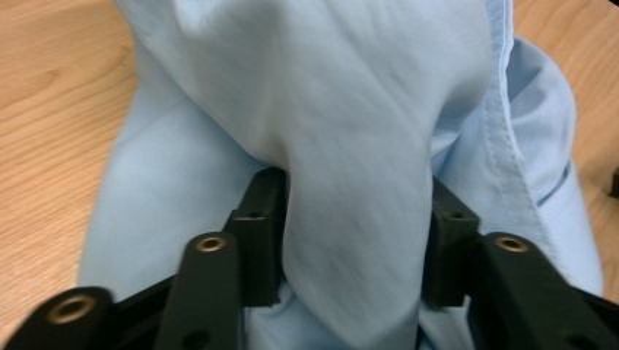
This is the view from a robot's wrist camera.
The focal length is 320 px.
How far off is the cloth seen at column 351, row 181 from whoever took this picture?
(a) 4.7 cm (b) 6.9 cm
b
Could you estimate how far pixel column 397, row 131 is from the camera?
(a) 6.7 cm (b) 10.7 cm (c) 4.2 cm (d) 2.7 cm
a
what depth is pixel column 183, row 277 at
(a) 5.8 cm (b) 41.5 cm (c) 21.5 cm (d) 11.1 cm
a
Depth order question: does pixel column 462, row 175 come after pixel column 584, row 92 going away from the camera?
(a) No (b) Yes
a
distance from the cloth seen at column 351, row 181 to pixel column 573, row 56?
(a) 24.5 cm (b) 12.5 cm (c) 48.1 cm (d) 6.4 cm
a
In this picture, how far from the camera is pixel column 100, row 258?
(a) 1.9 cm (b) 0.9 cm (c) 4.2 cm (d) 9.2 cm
d
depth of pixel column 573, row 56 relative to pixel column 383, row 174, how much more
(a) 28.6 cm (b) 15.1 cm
b
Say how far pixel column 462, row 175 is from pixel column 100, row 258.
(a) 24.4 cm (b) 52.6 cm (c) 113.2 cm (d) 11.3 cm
d
